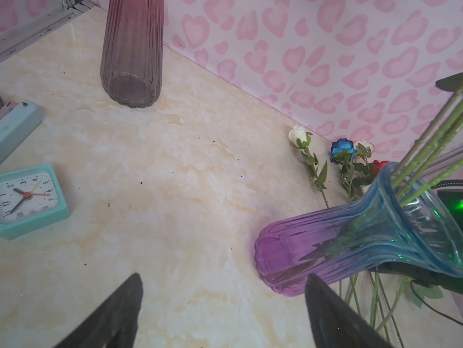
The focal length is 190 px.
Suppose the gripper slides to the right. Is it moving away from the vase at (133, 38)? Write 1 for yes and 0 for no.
1
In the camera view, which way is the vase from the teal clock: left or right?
Right.
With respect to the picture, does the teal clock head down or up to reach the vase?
Up.
